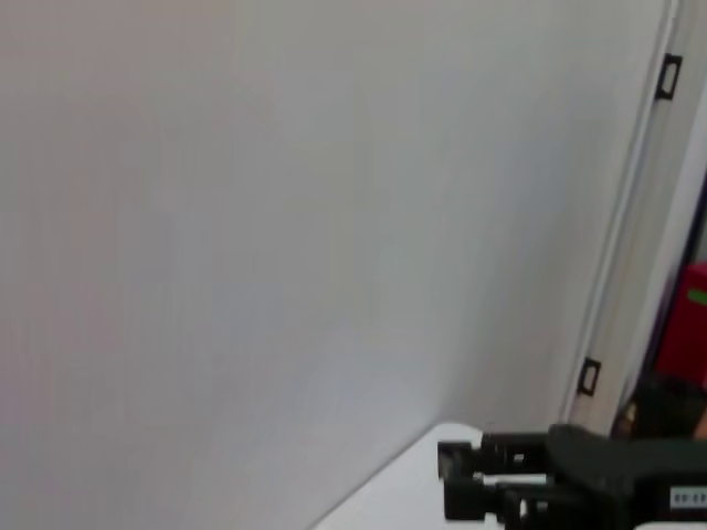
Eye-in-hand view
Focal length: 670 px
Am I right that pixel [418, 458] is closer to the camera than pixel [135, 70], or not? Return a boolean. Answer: False
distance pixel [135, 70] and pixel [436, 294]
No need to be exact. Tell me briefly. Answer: 36 centimetres or so.
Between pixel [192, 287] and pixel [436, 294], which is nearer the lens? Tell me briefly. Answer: pixel [192, 287]
